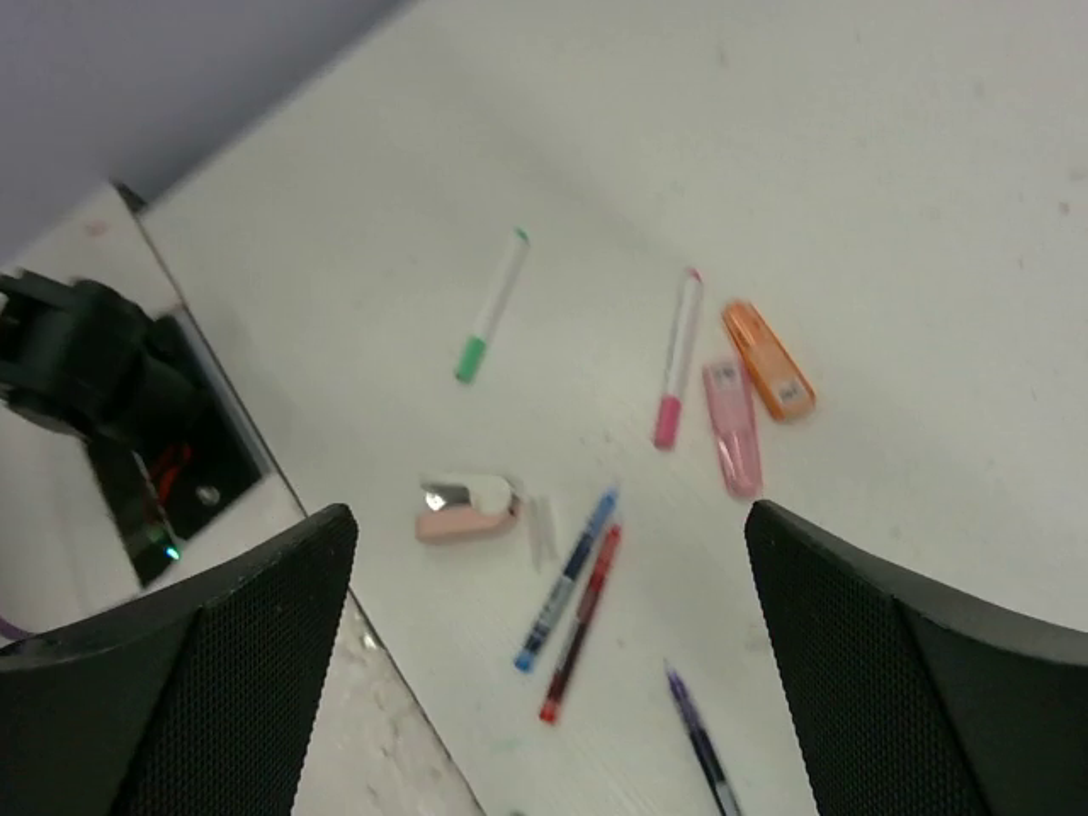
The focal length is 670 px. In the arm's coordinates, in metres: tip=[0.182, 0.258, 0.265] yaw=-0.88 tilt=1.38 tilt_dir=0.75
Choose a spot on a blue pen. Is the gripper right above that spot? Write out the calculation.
Blue pen: at (561, 594)
Going straight down, the gripper lands at: (683, 661)
Error right in the image: about -0.065 m
Error up in the image: about 0.039 m
Image right, in the arm's axes = (cos(yaw), sin(yaw)) = (cos(-0.88), sin(-0.88)) = (0.637, -0.771)
Image up, in the arm's axes = (-sin(yaw), cos(yaw)) = (0.771, 0.637)
Move = error right * image right + error up * image up = -0.065 * (0.637, -0.771) + 0.039 * (0.771, 0.637) = (-0.011, 0.075) m
New position = tip + move = (0.182, 0.258) + (-0.011, 0.075) = (0.171, 0.333) m
Distance to move = sqrt((-0.011)^2 + 0.075^2) = 0.076 m
Lined up (within 0.02 m)? 0.076 >= 0.02, so no
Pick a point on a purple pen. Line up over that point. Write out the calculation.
Purple pen: at (697, 731)
Going straight down, the gripper lands at: (683, 661)
Error right in the image: about 0.004 m
Error up in the image: about -0.034 m
Image right, in the arm's axes = (cos(yaw), sin(yaw)) = (cos(-0.88), sin(-0.88)) = (0.637, -0.771)
Image up, in the arm's axes = (-sin(yaw), cos(yaw)) = (0.771, 0.637)
Move = error right * image right + error up * image up = 0.004 * (0.637, -0.771) + (-0.034) * (0.771, 0.637) = (-0.024, -0.025) m
New position = tip + move = (0.182, 0.258) + (-0.024, -0.025) = (0.158, 0.233) m
Distance to move = sqrt((-0.024)^2 + (-0.025)^2) = 0.035 m
Lined up already (within 0.02 m)? 0.035 >= 0.02, so no
